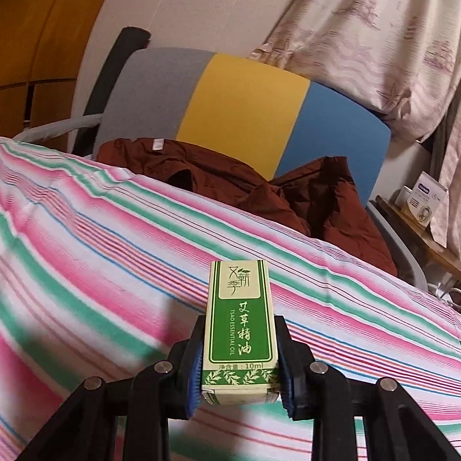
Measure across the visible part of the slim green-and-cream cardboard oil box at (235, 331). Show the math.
Physical size ≈ 3.0 cm
Edge pixels: (205, 332), (275, 331)
Size in the image = √((275 − 205)² + (332 − 331)²) = 70 px
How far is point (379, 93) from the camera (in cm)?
63.6
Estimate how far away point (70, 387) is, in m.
0.091
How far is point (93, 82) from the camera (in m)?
0.857
